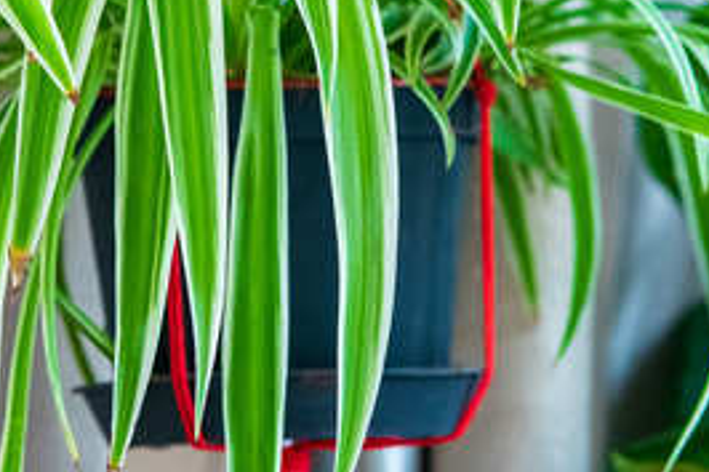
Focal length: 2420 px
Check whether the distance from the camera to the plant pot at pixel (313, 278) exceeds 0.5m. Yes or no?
yes
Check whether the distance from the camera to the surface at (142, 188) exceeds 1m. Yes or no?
no
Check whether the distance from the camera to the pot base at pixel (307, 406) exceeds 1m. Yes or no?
no
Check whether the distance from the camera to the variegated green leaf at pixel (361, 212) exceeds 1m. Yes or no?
no
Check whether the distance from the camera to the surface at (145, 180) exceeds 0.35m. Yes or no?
yes
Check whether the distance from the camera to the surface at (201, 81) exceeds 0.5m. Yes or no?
yes
